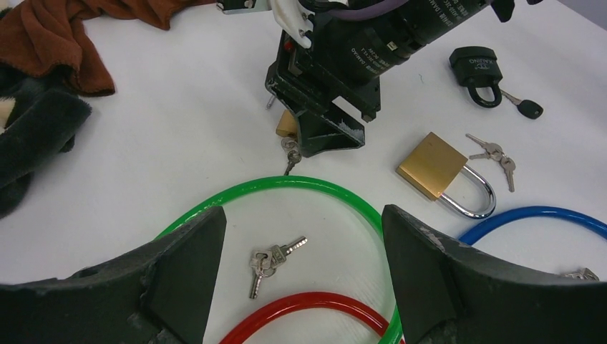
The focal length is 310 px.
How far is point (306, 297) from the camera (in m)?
0.251
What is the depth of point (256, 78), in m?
0.375
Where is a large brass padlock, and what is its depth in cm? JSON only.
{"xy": [431, 168], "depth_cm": 31.7}
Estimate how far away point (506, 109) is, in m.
0.395
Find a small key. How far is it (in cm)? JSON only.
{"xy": [530, 109], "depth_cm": 39.1}
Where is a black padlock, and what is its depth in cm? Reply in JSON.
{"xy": [473, 60], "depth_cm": 39.4}
